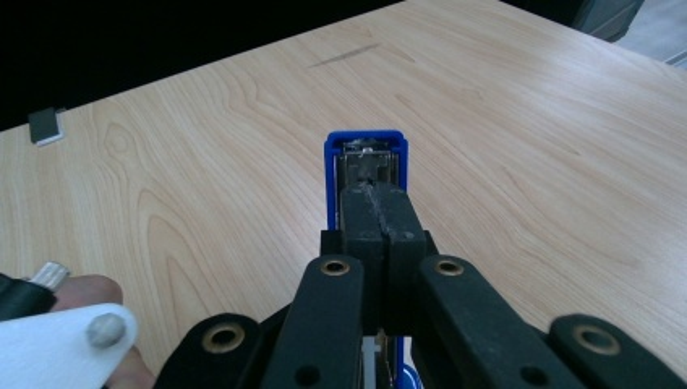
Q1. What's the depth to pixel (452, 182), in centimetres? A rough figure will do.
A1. Roughly 25 centimetres from the viewpoint.

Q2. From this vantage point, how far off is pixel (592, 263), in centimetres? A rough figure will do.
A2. Around 20 centimetres.

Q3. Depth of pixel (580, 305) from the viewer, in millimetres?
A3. 188 millimetres, roughly.

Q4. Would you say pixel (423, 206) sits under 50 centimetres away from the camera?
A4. yes

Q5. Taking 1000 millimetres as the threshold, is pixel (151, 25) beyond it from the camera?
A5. no

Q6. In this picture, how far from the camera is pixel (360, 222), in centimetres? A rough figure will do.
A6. Estimated at 8 centimetres.

